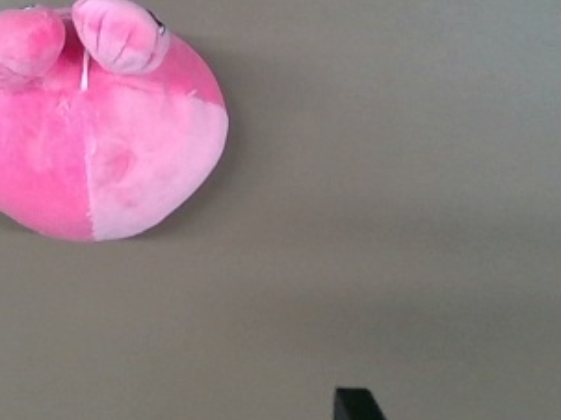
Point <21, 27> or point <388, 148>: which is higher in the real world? point <21, 27>
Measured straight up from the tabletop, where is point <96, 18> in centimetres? 17.0
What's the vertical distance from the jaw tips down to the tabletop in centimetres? 40.8
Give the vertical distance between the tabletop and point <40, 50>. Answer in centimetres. 16.9
